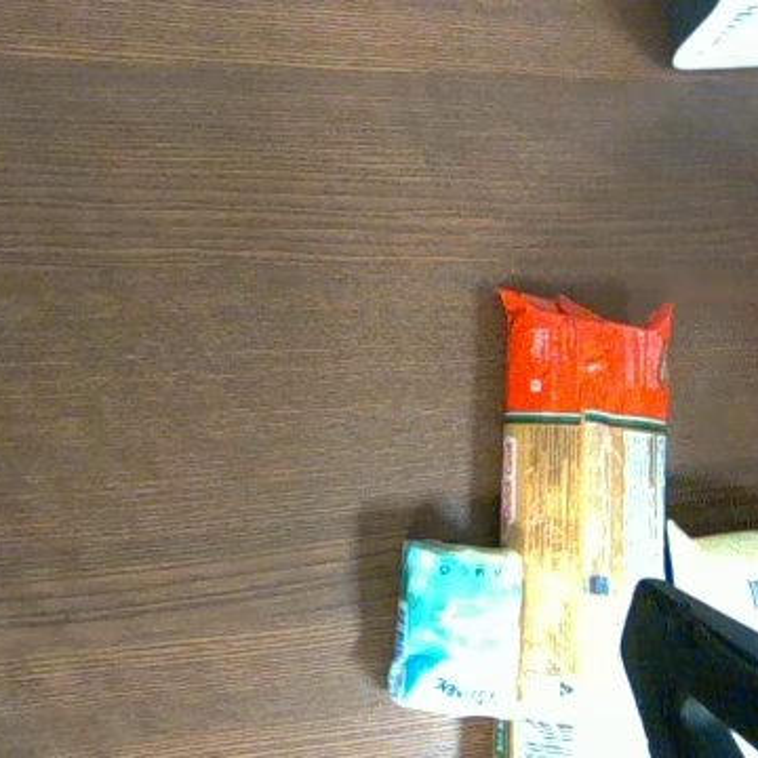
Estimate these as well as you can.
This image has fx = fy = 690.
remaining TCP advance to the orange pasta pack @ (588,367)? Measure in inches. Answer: roughly 9.1 inches
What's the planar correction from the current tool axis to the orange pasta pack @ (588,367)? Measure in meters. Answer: right: 0.144 meters and down: 0.069 meters
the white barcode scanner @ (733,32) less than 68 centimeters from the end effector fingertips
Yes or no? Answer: yes
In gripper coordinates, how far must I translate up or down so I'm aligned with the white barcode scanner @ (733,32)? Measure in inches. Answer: up: 3.2 inches
